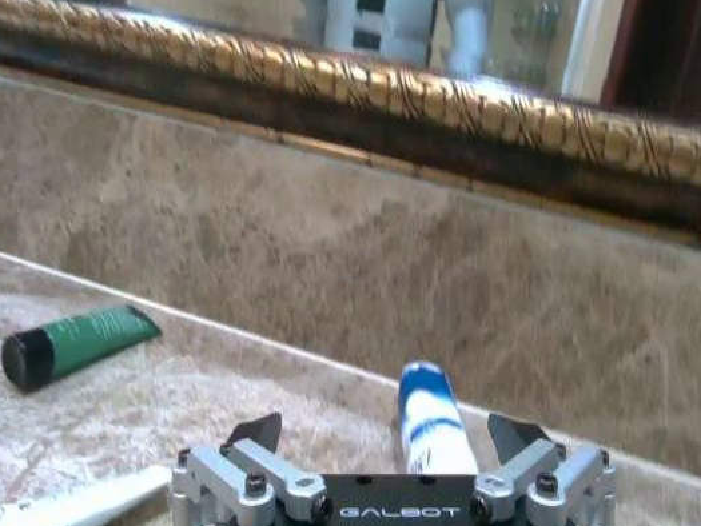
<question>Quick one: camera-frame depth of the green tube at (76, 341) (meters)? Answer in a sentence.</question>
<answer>Measured from the camera, the green tube at (76, 341) is 0.290m away.</answer>
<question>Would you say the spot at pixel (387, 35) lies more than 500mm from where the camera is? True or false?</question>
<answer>True.</answer>
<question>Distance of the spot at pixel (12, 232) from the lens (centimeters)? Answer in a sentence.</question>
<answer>In camera coordinates, the spot at pixel (12, 232) has a depth of 41.5cm.</answer>
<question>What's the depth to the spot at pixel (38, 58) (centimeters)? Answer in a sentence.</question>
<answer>From where the picture was taken, the spot at pixel (38, 58) is about 37.5cm away.</answer>
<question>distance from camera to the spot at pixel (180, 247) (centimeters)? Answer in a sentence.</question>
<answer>Along the camera's viewing axis, the spot at pixel (180, 247) is 37.5cm out.</answer>
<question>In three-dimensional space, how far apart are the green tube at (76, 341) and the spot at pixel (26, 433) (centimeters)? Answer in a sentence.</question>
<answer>The green tube at (76, 341) and the spot at pixel (26, 433) sit about 5.7cm from each other.</answer>
